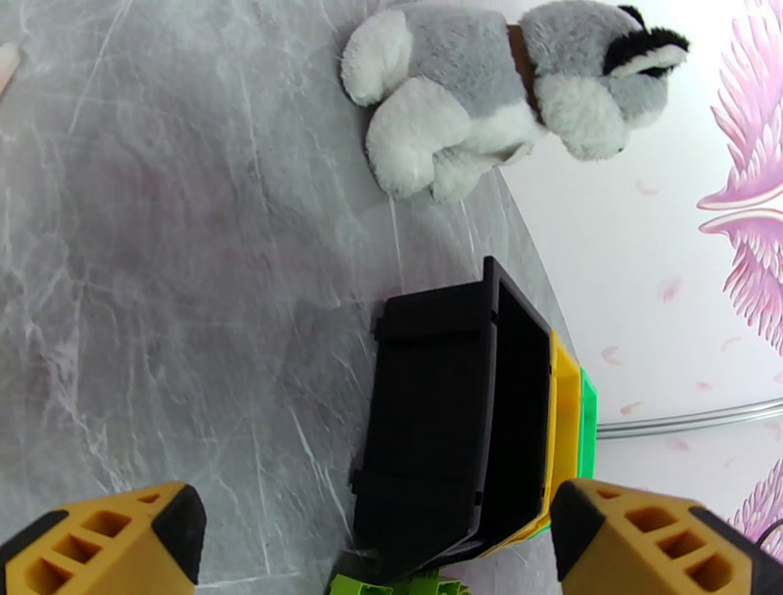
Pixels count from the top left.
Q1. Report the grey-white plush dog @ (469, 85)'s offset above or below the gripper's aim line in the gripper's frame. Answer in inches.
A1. up by 4.0in

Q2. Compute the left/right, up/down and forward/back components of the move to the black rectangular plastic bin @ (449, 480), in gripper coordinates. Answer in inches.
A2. right by 1.2in, down by 2.8in, forward by 2.5in

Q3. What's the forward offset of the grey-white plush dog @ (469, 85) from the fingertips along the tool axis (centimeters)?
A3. around 19.2cm

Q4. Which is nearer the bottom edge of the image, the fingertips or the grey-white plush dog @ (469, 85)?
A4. the fingertips

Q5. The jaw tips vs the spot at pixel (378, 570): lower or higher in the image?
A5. higher

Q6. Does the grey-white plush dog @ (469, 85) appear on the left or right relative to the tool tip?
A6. right

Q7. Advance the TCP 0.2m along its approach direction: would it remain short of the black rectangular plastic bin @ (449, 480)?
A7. no

